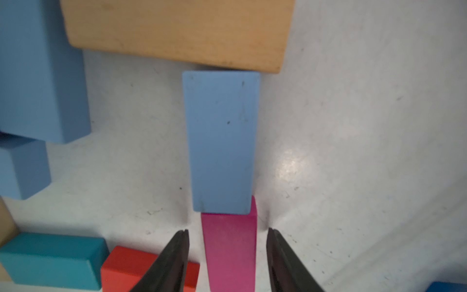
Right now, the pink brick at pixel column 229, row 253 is 0.010 metres from the gripper tips.
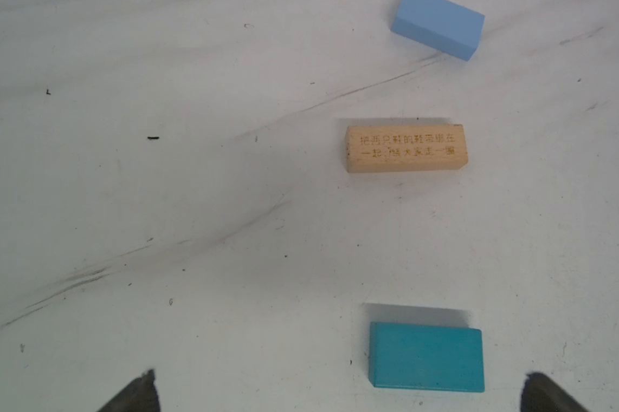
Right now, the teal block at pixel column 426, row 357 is 0.117 metres from the gripper tips.
